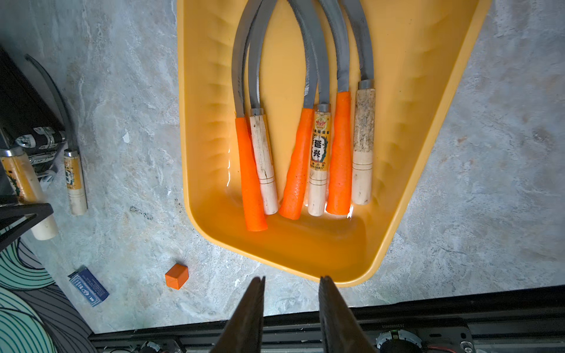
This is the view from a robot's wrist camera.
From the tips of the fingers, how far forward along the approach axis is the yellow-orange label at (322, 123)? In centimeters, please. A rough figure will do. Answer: 17 centimeters
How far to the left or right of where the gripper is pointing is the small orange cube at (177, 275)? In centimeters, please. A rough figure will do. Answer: left by 22 centimeters
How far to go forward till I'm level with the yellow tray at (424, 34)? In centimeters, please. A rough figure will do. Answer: 17 centimeters
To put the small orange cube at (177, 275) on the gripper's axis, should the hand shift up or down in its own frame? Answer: down
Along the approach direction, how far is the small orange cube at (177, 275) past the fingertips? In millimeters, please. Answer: 203 millimeters
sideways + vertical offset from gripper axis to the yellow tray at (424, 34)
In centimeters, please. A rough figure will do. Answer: right by 13 centimeters, then up by 12 centimeters
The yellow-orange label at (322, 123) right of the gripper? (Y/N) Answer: Y
